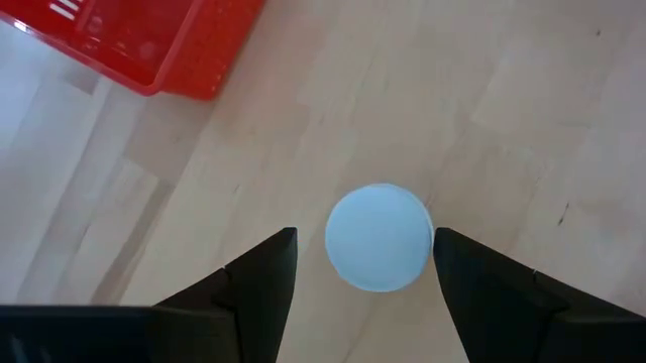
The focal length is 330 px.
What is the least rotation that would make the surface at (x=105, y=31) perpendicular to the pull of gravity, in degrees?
0
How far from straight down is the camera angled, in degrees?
14
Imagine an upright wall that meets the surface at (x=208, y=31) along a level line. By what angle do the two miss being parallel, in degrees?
8
